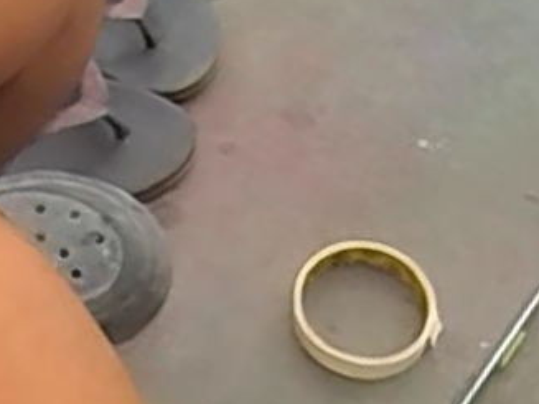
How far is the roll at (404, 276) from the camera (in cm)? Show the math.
Opposite edges: (289, 313), (440, 313)
Actual size ≈ 8.9 cm
Apparent size = 440 − 289 = 151 px
Focal length ≈ 1130 px
Distance from the camera = focal length × actual size / apparent size = 1130 × 8.9 / 151 = 66.6 cm
